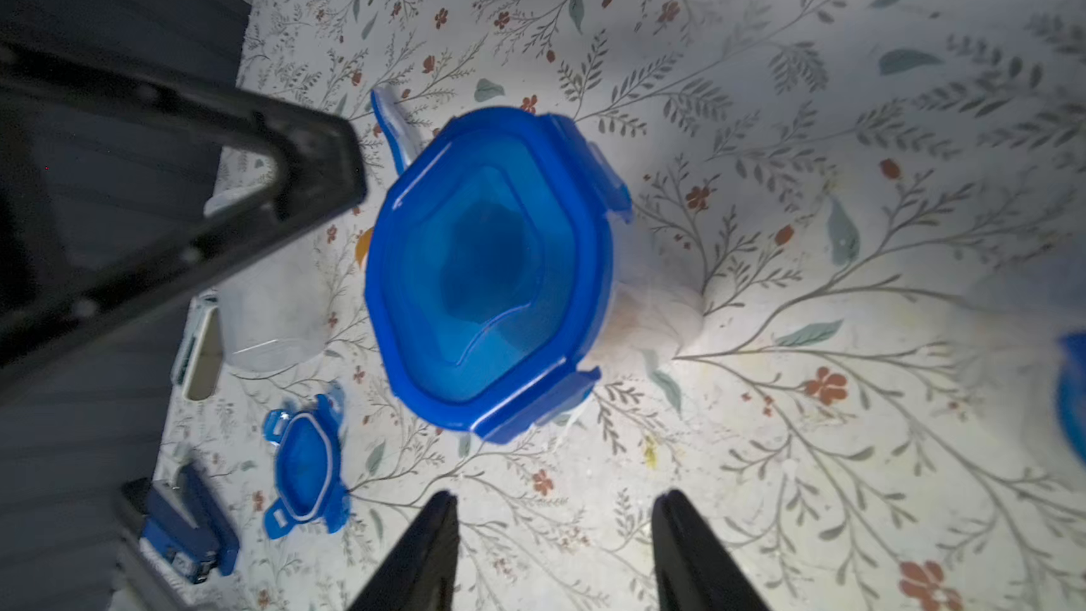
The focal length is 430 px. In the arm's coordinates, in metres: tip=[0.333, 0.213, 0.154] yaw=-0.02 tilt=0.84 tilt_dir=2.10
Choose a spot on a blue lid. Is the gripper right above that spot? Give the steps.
Blue lid: pixel (490, 240)
Where the gripper would land: (707, 439)
Gap right in the image ~ -0.024 m
Gap up in the image ~ 0.064 m
Image right, in the arm's axes = (cos(yaw), sin(yaw)) = (cos(-0.02), sin(-0.02)) = (1.000, -0.020)
Image up, in the arm's axes = (-sin(yaw), cos(yaw)) = (0.020, 1.000)
Move = gap right * image right + gap up * image up = -0.024 * (1.000, -0.020) + 0.064 * (0.020, 1.000) = (-0.023, 0.064) m
New position = tip + move = (0.333, 0.213) + (-0.023, 0.064) = (0.310, 0.277) m
Distance to move = sqrt((-0.023)**2 + 0.064**2) = 0.068 m
Lined up (within 0.02 m)? 0.068 >= 0.02, so no
